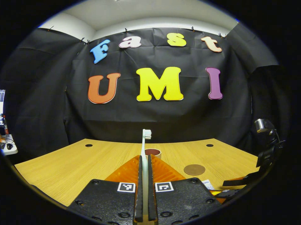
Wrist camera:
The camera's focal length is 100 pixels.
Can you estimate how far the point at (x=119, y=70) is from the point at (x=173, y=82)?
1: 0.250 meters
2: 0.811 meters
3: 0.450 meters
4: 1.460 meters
3
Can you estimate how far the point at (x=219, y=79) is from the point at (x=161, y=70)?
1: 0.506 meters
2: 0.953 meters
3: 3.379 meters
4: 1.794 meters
1
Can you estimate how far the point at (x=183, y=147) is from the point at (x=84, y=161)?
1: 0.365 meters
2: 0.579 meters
2
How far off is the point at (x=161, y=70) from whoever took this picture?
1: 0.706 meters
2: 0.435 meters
1
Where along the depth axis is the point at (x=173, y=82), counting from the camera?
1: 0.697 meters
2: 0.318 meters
1
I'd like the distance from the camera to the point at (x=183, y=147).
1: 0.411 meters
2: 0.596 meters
2
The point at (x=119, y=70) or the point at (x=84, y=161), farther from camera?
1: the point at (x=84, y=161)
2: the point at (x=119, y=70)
2
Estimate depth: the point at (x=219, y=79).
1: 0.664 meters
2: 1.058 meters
1
